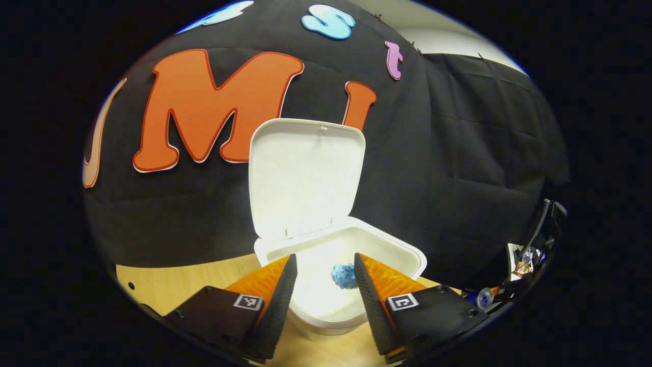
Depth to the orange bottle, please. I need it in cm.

not in view

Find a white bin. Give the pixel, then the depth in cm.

column 402, row 249, 22.8cm

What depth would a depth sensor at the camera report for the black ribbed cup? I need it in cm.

no black ribbed cup visible

